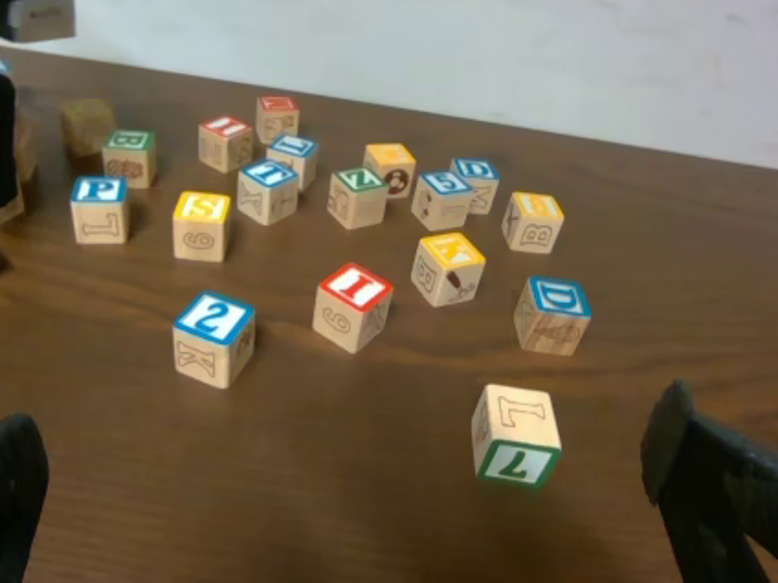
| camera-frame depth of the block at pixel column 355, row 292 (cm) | 31.1 |
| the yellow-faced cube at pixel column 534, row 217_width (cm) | 3.8 |
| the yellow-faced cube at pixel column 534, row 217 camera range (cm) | 40.1 |
